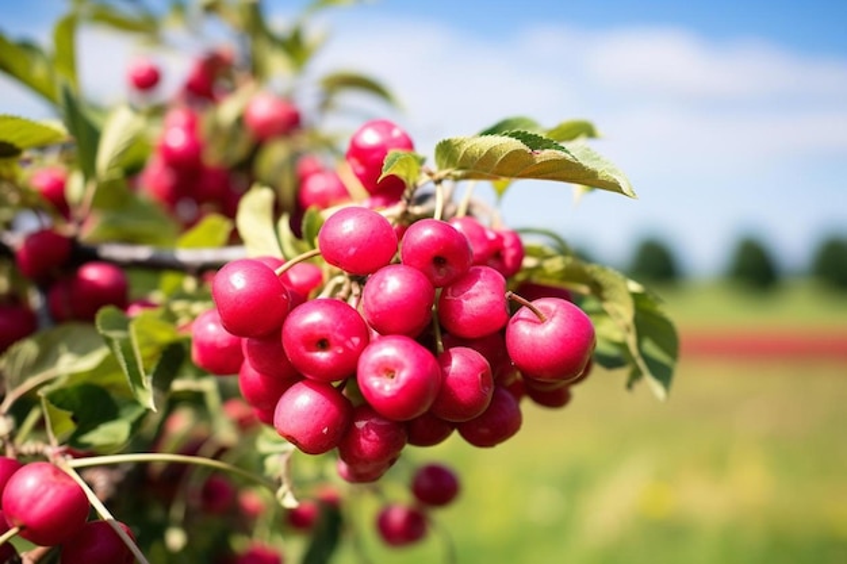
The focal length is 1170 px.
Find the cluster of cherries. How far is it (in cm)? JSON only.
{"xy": [393, 332], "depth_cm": 27.0}
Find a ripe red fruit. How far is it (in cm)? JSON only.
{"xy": [551, 340], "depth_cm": 27.0}
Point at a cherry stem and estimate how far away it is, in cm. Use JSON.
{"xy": [169, 460], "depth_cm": 30.3}
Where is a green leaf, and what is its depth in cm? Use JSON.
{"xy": [528, 161], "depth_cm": 28.0}
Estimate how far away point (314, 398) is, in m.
0.272
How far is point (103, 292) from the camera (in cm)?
39.1
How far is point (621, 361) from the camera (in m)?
0.348
